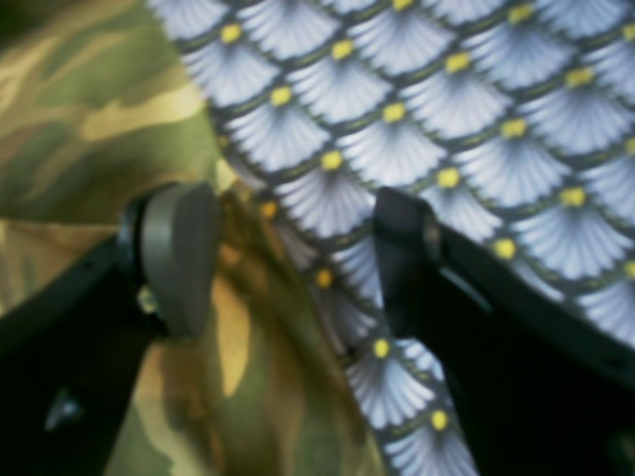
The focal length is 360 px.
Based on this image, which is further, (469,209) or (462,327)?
(469,209)

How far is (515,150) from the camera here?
0.125 m

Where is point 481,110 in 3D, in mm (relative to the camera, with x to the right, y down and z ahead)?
(55, -43, 125)

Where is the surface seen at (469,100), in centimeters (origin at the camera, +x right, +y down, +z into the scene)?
(5.0, -4.6, 12.5)

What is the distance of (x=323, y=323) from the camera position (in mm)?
116

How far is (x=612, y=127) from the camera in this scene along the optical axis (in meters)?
0.127

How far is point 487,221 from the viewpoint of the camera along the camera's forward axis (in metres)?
0.122

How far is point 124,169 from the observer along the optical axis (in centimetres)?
10.4

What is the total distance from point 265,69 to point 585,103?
0.108m

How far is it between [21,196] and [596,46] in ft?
0.634

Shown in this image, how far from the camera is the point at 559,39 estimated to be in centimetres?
12.9

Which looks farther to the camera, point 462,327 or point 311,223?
point 311,223

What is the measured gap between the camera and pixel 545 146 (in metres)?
0.125

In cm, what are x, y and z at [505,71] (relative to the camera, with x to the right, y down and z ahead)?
(6.3, -5.6, 12.7)

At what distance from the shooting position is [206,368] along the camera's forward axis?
0.101m

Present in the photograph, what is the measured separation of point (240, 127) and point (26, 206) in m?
0.069

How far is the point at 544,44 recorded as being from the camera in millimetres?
128

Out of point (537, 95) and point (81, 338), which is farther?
point (537, 95)

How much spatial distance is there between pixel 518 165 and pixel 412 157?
0.115ft

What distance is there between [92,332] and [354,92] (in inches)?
4.06
